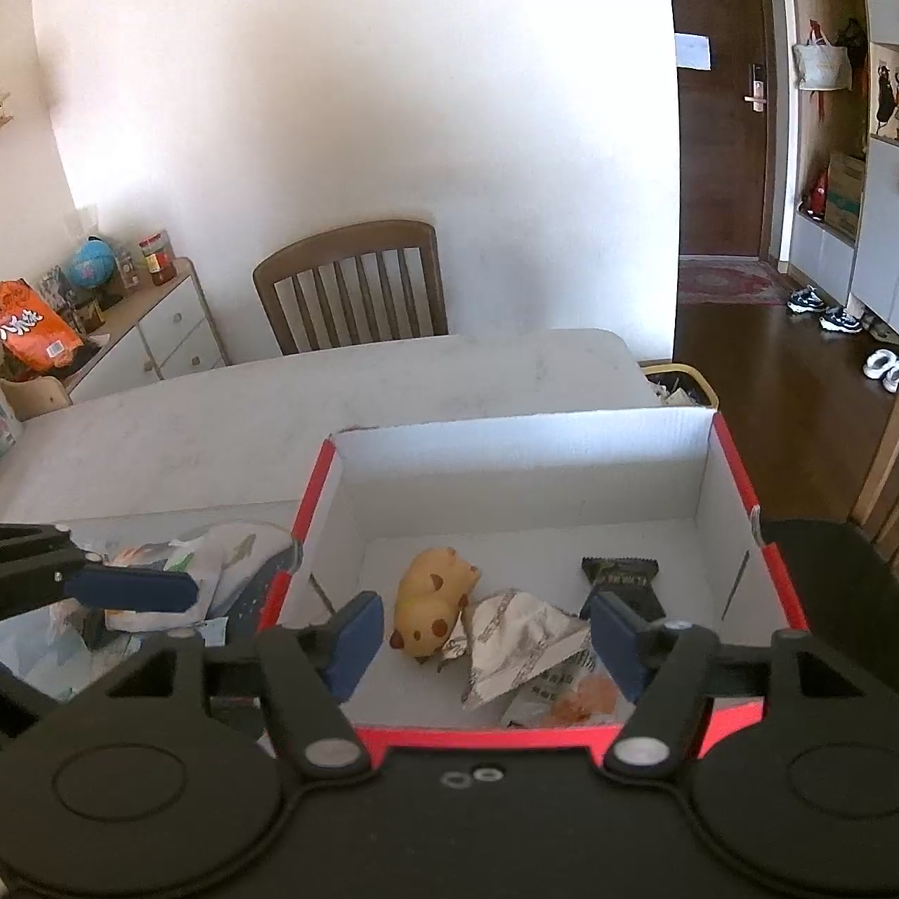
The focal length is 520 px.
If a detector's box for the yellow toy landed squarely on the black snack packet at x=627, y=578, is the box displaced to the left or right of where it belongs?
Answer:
right
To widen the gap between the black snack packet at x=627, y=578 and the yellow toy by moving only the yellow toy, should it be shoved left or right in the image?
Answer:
left
